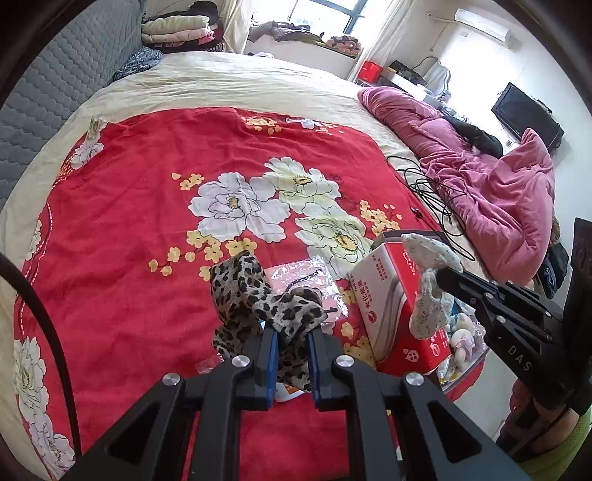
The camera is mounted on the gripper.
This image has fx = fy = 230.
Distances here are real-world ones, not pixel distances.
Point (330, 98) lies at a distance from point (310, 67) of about 202.4cm.
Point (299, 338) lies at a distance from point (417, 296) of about 10.5cm.
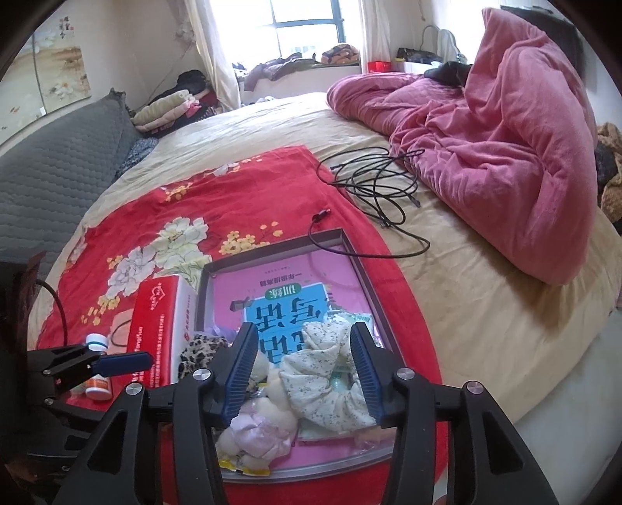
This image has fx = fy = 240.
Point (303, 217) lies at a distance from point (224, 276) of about 18.0cm.
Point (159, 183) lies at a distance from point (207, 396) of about 89.3cm.
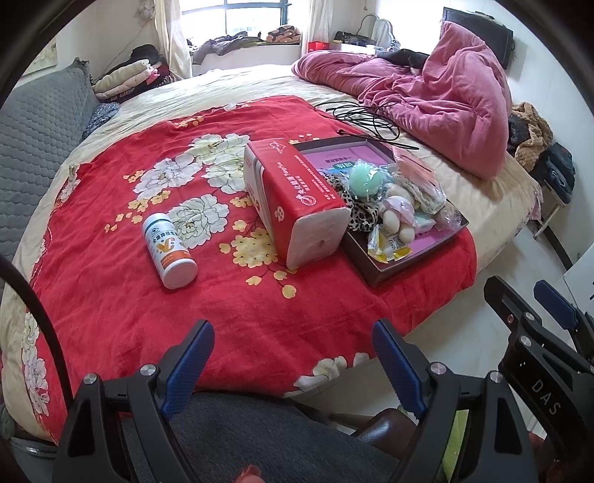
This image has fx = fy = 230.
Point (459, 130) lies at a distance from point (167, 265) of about 69.0cm.
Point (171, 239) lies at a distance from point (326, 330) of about 21.8cm.
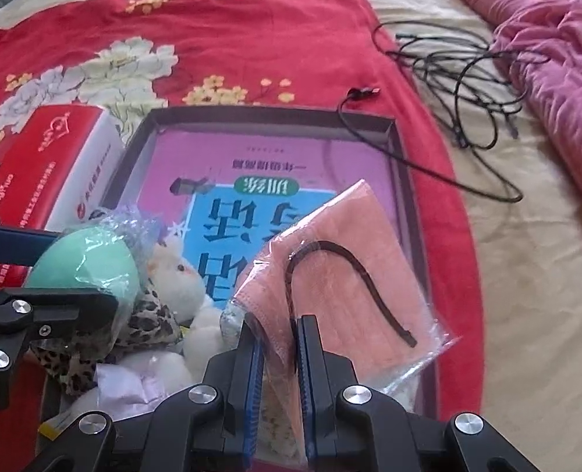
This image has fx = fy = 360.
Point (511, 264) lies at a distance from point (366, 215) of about 18.7cm.
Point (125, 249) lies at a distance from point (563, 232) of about 36.5cm.
